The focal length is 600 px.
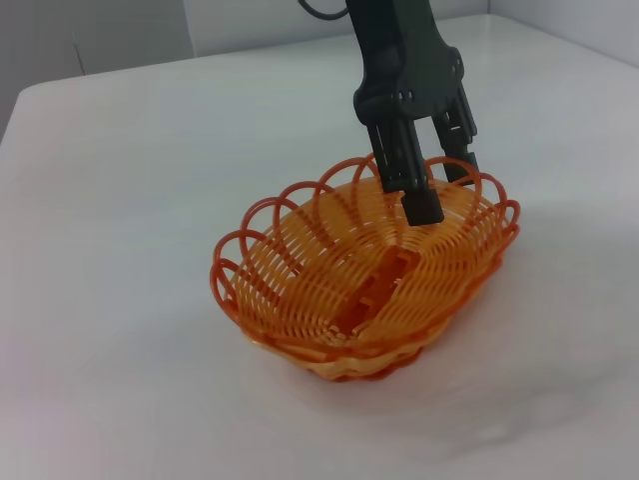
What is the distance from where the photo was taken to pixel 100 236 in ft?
1.229

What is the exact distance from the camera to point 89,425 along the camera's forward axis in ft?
0.800

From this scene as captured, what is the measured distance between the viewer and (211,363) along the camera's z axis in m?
0.269

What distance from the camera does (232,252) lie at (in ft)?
1.136

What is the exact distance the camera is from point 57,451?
0.234 meters

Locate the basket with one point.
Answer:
[365, 270]

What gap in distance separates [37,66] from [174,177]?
0.723m

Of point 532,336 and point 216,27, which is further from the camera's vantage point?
point 216,27

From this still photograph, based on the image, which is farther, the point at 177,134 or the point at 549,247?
the point at 177,134

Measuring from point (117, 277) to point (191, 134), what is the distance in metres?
0.209

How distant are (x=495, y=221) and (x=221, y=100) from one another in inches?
14.20

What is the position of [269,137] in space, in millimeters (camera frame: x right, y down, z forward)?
(-46, -85, 493)

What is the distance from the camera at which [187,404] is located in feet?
0.817

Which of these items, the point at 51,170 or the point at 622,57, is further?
the point at 622,57

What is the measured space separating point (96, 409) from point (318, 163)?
0.244 m

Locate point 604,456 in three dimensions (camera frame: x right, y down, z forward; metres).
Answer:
(0.097, 0.075, 0.213)

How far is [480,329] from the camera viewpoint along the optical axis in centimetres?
27.3

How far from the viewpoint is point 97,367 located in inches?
10.73
